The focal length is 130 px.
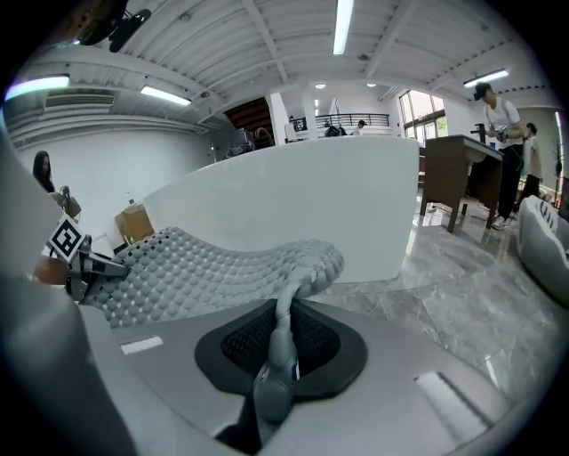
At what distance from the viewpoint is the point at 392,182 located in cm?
34.0

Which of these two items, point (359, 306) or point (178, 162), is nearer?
point (359, 306)

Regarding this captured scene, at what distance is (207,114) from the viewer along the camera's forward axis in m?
2.60

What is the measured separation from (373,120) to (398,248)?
8742mm

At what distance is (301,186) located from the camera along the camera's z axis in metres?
0.40

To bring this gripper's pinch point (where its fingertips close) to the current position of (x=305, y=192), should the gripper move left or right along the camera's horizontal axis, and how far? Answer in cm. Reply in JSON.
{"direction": "right", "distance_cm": 7.0}

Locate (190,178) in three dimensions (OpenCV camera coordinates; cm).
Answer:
(-38.1, -20.9, 45.5)

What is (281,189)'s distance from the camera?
16.48 inches

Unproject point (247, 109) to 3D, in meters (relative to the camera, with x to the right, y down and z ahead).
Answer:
(-1.054, -3.383, 2.916)

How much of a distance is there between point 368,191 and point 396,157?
0.466 ft

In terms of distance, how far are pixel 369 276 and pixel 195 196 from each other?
80.3cm

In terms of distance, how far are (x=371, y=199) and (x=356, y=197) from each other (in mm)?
49

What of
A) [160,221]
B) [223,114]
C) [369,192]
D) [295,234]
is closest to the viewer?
[369,192]

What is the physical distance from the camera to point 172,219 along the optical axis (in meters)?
0.57

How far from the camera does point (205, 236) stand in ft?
1.86

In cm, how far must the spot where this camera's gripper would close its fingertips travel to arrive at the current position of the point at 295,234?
37.7

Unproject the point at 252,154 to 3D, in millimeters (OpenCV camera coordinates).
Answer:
(-105, -240, 385)

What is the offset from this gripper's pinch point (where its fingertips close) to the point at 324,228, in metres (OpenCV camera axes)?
(0.142, -0.060, 0.342)

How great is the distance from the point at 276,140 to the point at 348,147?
11.071ft

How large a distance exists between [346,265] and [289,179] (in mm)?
388

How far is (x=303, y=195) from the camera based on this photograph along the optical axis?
0.41 metres

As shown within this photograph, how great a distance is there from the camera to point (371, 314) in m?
0.37

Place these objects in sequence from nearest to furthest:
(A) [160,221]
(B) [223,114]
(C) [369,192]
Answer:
1. (C) [369,192]
2. (A) [160,221]
3. (B) [223,114]

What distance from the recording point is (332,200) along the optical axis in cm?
40.4

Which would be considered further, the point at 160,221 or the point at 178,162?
the point at 178,162

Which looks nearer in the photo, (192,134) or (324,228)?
(324,228)

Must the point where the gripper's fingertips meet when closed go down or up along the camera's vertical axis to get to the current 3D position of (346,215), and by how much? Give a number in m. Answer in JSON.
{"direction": "up", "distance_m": 0.103}
